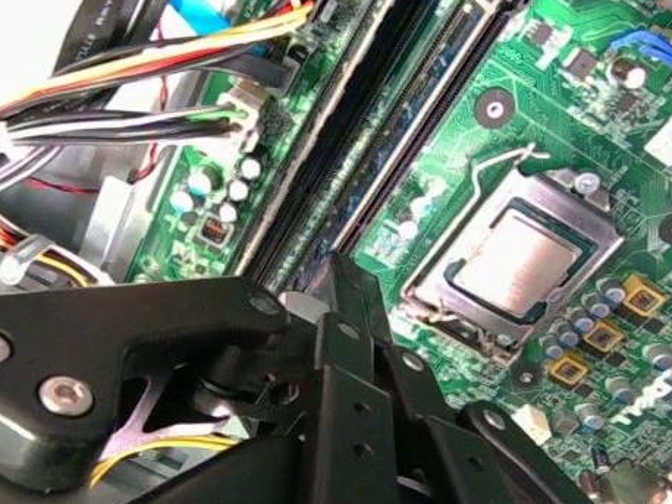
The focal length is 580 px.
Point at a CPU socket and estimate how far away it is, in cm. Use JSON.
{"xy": [504, 268], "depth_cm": 19.9}
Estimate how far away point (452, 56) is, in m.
0.168
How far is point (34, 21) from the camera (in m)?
0.193
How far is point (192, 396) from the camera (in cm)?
11.4
